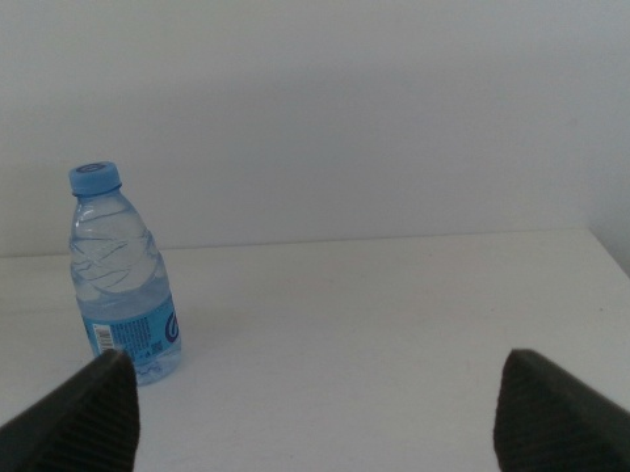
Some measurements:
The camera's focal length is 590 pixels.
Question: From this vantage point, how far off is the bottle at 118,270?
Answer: About 405 mm from the camera.

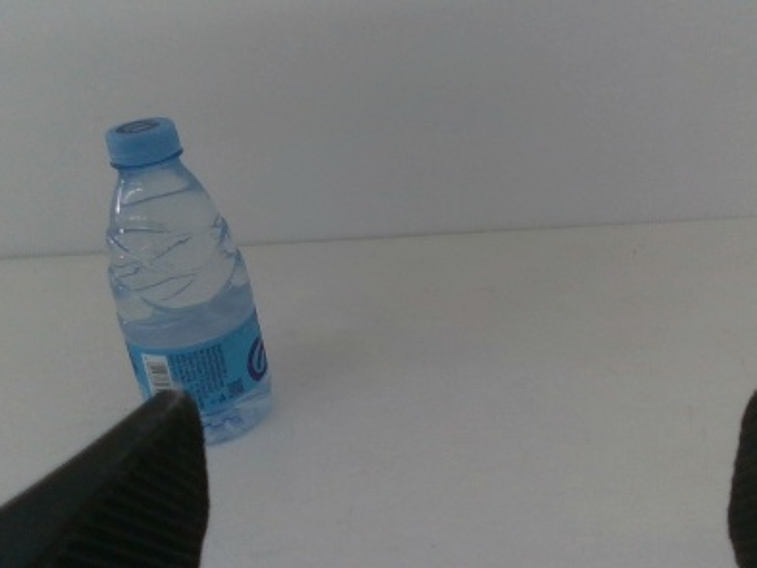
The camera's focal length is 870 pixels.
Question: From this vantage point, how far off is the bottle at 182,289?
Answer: About 409 mm from the camera.

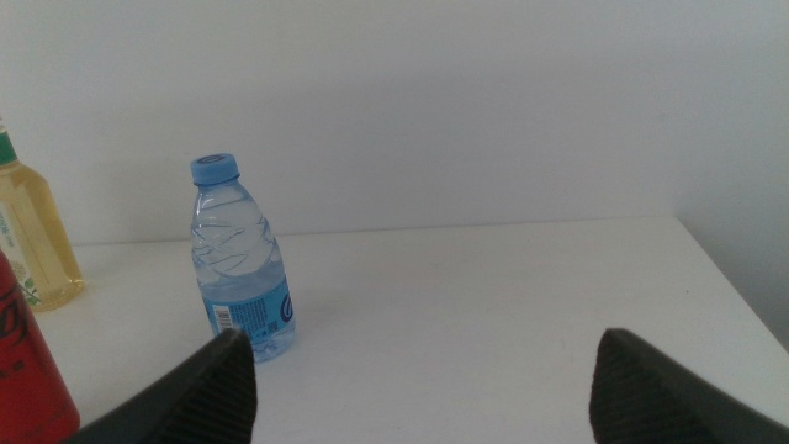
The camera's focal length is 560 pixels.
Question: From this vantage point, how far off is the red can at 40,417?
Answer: About 340 mm from the camera.

